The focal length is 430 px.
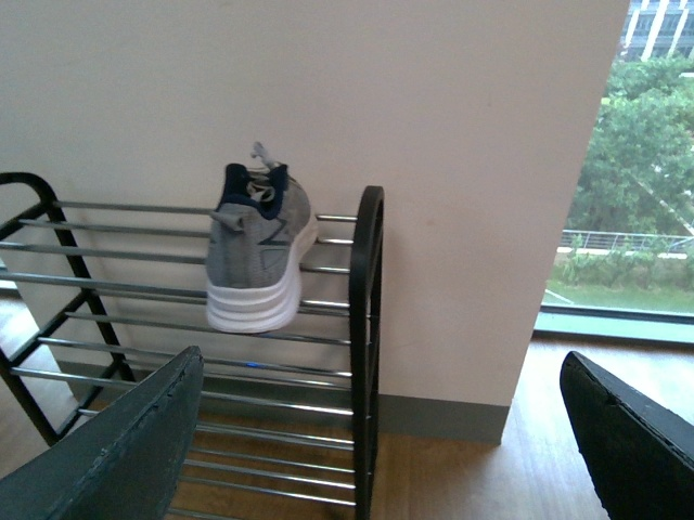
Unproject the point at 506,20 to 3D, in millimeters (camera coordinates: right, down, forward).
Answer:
(168, -258, 450)

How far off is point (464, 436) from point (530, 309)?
0.349m

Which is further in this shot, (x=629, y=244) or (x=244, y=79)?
(x=629, y=244)

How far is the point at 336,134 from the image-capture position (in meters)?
0.538

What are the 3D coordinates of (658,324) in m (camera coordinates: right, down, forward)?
(0.854, 0.163, 1.172)

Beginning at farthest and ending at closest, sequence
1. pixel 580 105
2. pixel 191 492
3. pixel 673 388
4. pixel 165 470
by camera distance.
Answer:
pixel 673 388
pixel 191 492
pixel 580 105
pixel 165 470

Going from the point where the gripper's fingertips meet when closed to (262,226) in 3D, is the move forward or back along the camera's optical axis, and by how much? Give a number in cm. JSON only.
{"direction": "forward", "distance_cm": 30.0}

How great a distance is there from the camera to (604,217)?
1.013m

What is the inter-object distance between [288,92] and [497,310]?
433 millimetres

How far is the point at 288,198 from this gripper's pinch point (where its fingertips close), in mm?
357

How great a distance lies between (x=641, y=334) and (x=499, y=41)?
3.334ft

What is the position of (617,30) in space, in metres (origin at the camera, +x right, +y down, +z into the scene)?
(0.280, -0.243, 0.443)

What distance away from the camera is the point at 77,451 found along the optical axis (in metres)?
0.066

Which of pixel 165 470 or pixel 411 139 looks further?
pixel 411 139

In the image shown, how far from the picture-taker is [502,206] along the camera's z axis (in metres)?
0.568

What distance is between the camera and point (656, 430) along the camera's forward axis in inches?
2.86

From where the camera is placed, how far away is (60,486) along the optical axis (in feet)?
0.195

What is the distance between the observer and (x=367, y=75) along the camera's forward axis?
1.633 ft

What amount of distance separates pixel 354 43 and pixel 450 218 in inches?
9.81

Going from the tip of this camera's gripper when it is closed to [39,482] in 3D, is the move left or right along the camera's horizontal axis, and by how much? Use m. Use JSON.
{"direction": "left", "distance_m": 0.051}

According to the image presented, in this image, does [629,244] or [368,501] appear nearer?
[368,501]

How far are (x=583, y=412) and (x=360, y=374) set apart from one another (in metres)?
0.318

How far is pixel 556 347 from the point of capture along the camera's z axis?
1129 millimetres

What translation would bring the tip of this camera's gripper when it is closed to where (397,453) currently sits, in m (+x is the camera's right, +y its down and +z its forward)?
(0.092, 0.352, 0.756)

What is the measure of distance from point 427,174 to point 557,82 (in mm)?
176

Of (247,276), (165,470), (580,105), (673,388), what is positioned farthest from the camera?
(673,388)

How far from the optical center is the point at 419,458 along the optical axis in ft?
2.778
